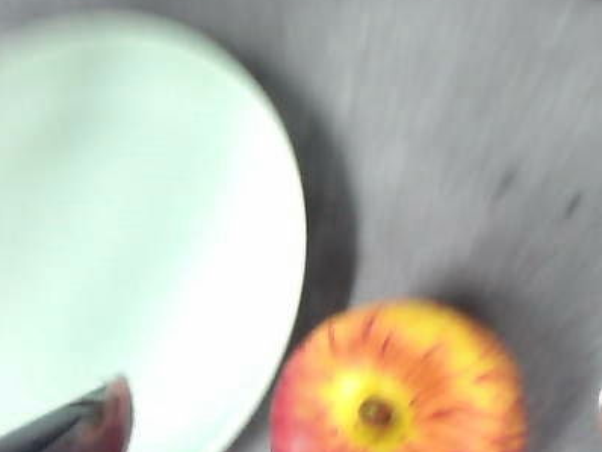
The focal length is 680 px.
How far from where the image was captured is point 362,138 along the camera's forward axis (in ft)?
0.88

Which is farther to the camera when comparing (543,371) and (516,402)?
(543,371)

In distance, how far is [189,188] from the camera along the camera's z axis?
0.28 meters

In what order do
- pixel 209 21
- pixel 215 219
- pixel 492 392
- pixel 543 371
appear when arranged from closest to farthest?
pixel 492 392
pixel 543 371
pixel 215 219
pixel 209 21

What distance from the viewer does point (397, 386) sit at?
0.17 m

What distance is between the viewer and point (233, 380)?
246mm

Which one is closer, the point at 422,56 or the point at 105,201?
the point at 422,56

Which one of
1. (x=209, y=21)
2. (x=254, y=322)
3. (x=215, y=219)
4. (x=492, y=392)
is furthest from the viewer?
(x=209, y=21)

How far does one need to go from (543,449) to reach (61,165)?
0.731 ft

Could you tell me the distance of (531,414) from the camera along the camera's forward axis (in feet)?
0.71

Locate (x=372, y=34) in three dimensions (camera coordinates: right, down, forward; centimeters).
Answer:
(2.9, -7.8, 28.0)

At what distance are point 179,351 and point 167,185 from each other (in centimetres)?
6.9

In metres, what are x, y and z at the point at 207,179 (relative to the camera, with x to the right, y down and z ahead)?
(-0.037, -0.018, 0.278)

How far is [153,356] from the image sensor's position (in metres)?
0.26

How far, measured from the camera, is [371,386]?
17.6 cm

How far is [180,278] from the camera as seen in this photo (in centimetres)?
27.0

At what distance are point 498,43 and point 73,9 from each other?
19.7 cm

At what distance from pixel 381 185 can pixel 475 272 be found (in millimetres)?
50

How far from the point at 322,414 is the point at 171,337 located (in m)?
0.10

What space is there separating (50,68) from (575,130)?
21.1 centimetres

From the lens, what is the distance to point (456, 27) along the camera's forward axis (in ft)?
0.88

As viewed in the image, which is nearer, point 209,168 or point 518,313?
point 518,313

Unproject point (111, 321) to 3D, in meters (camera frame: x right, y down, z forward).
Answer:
(-0.074, 0.038, 0.275)
